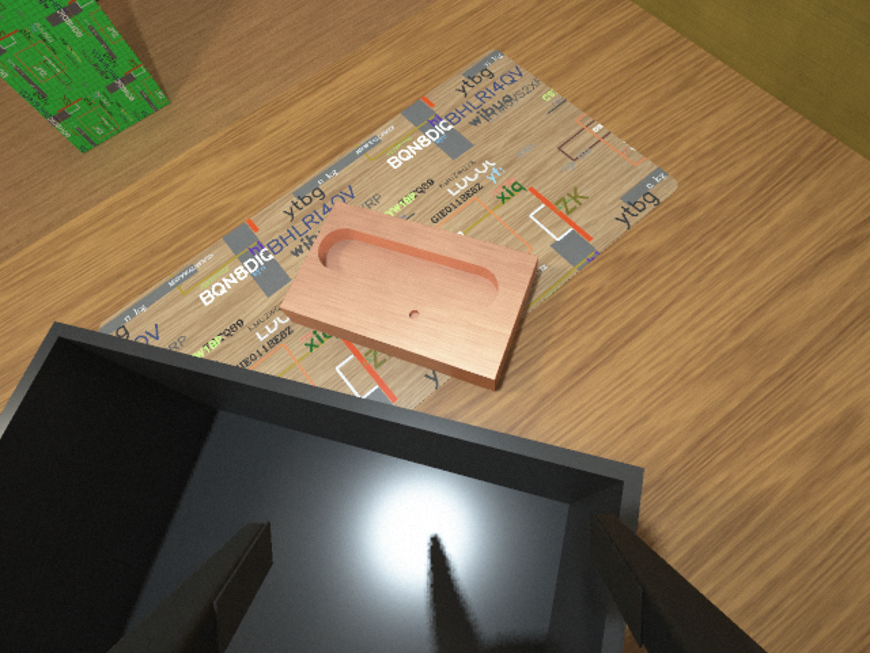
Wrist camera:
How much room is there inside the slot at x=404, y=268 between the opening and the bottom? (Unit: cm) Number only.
1.8
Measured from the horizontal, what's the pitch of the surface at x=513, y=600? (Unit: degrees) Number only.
0
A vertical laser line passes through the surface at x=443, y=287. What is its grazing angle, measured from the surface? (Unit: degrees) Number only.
90
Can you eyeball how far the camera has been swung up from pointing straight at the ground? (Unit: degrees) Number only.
23
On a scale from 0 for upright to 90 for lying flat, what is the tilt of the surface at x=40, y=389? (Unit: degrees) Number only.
0
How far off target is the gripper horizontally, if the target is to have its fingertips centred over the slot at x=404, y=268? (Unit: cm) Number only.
21.2
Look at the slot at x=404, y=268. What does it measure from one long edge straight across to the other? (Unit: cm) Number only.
4.2
